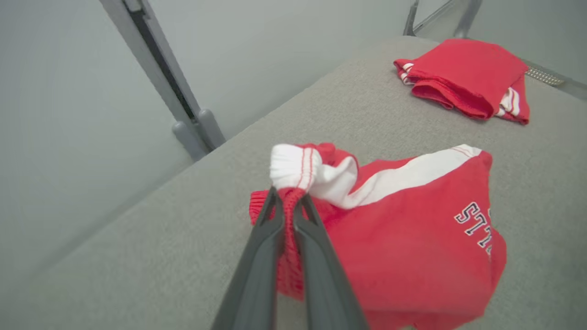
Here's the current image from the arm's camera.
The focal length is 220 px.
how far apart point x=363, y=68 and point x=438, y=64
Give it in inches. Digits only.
4.9
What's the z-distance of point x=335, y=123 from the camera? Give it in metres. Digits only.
0.342
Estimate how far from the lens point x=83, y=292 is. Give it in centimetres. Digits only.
23.3
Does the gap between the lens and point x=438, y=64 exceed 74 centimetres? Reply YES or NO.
NO
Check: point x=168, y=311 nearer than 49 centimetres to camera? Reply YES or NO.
YES
